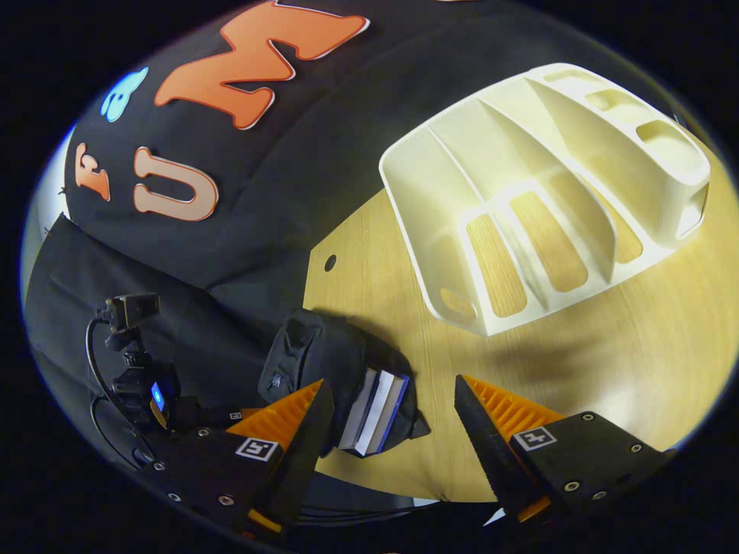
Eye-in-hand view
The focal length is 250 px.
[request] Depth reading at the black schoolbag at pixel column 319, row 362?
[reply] Approx. 304 millimeters
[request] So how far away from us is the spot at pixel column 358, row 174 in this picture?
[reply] Approx. 561 millimeters
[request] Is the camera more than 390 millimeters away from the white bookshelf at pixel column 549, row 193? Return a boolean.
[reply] False
